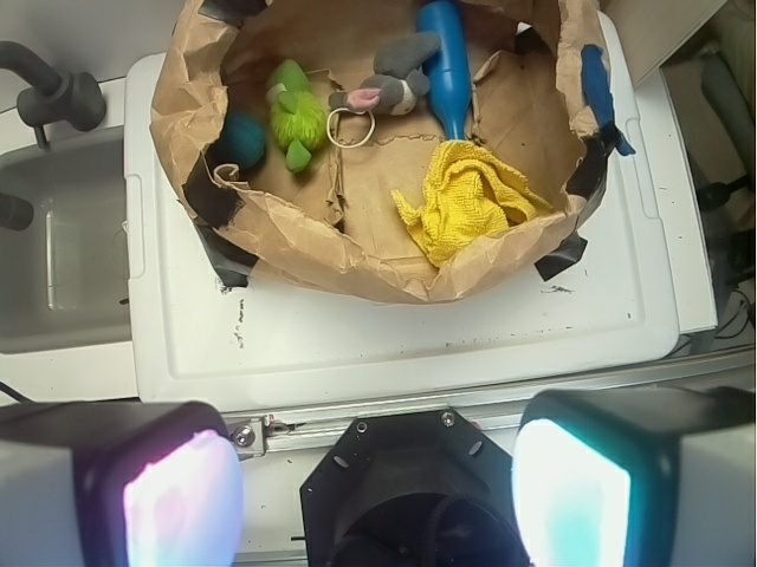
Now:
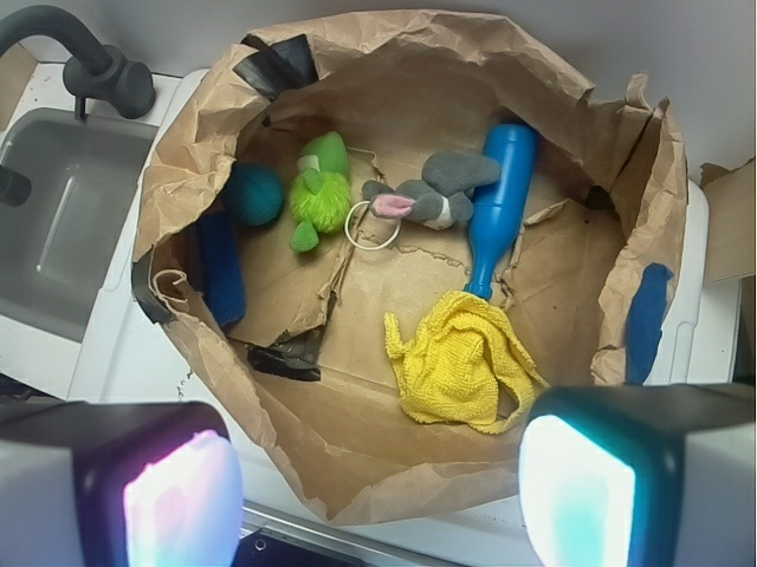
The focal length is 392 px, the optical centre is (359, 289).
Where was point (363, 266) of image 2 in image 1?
[354, 167]
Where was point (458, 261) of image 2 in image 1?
[431, 135]
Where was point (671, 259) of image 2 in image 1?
[597, 38]
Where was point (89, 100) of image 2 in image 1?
[46, 127]
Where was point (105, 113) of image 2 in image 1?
[65, 134]
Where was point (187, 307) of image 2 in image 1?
[249, 187]
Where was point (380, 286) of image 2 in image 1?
[375, 178]
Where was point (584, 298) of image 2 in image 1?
[544, 128]
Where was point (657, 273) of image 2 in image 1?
[591, 51]
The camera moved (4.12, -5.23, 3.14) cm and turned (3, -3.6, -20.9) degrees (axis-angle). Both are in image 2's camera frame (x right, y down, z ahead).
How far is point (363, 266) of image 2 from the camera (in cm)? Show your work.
Same point in image 1: (354, 167)
Lens distortion: small
Without the rotation = (354, 167) rotated by (-3, 3.6, 20.9) degrees = (418, 199)
Shift in y = 199 − 266 = -67 px
Pixels from centre = 199 − 289 = -90 px
Depth = (focal length × move down − pixels from centre × move ahead) ÷ shift = (392 × (-5.23) − (-90) × 3.14) ÷ (-67) = (-2050.16 − (-282.6)) ÷ (-67) = -1767.56 ÷ (-67) = 26.4 cm
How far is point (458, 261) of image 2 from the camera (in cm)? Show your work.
Same point in image 1: (431, 135)
Lens distortion: small
Without the rotation = (431, 135) rotated by (-3, 3.6, 20.9) degrees = (502, 195)
Shift in y = 195 − 261 = -66 px
Pixels from centre = 195 − 289 = -94 px
Depth = (focal length × move down − pixels from centre × move ahead) ÷ shift = (392 × (-5.23) − (-94) × 3.14) ÷ (-66) = (-2050.16 − (-295.16)) ÷ (-66) = -1755 ÷ (-66) = 26.6 cm
